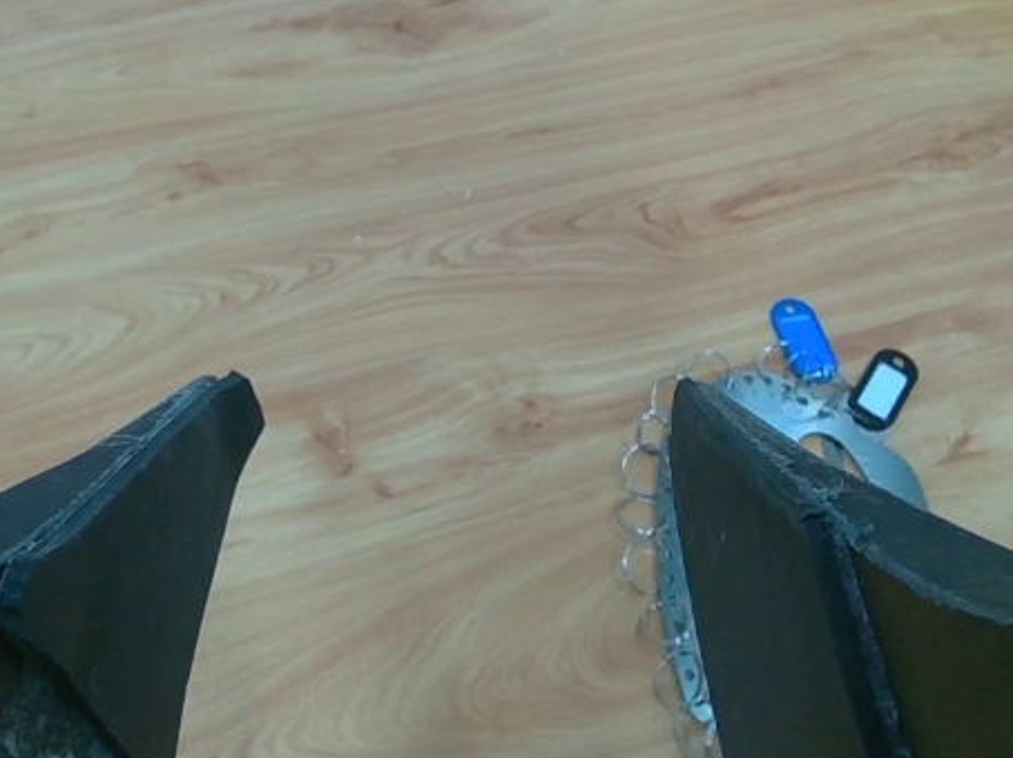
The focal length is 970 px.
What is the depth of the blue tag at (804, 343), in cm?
47.5
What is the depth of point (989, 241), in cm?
50.3
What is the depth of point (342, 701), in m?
0.370
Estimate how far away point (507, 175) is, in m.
0.526
